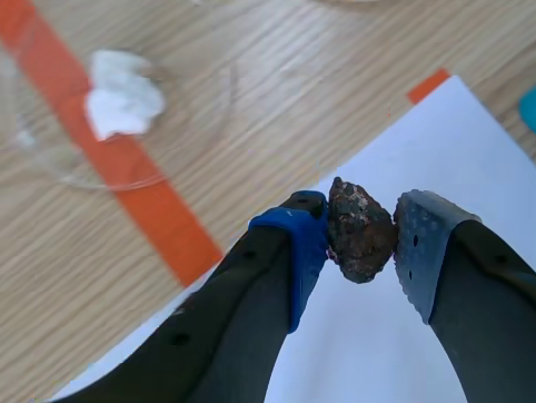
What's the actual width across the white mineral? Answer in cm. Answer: 2.6
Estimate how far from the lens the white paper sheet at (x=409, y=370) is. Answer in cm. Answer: 16.3
